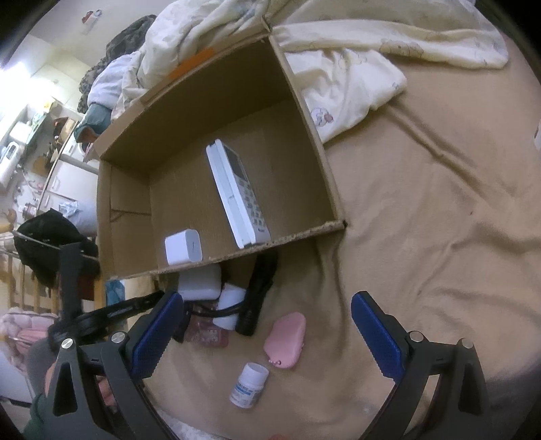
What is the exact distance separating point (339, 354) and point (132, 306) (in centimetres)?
20.9

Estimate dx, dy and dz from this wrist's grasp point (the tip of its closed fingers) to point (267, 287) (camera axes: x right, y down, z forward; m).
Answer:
(-0.003, 0.016, 0.071)

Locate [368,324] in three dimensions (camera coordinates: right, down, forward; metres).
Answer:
(0.047, 0.042, 0.083)

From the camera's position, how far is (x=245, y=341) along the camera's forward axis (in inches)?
7.84

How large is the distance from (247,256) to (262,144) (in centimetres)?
13.3

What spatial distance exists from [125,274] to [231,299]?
0.17 meters

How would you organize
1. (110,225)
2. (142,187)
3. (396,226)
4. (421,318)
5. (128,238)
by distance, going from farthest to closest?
(142,187) → (128,238) → (110,225) → (396,226) → (421,318)

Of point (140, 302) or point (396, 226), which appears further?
point (140, 302)

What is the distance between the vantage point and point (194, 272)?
0.713 feet

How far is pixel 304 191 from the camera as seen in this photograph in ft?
0.69

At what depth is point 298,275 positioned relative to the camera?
194mm

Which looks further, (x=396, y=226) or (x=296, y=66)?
(x=296, y=66)

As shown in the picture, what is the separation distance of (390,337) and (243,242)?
0.480 feet

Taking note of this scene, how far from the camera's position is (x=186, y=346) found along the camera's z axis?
0.23 m

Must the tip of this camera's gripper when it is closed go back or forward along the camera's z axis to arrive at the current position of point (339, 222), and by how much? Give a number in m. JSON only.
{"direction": "back", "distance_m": 0.026}

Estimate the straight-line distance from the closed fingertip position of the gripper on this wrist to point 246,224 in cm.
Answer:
7.8

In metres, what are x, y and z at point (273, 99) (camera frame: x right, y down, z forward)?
(0.005, -0.166, 0.217)

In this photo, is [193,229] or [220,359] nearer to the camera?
[220,359]

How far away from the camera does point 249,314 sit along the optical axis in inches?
7.65

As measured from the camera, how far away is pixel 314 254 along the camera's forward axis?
19.1cm

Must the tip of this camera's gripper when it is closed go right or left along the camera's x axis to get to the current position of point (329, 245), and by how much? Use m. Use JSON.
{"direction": "right", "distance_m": 0.055}

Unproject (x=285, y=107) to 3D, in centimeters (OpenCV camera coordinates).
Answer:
(2.0, -15.7, 22.1)

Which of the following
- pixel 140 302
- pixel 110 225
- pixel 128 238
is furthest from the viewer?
pixel 128 238

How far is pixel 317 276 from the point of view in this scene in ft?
0.61

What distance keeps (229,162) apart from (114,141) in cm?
17.4

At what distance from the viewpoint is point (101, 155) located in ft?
0.70

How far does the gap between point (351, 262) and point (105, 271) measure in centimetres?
28.8
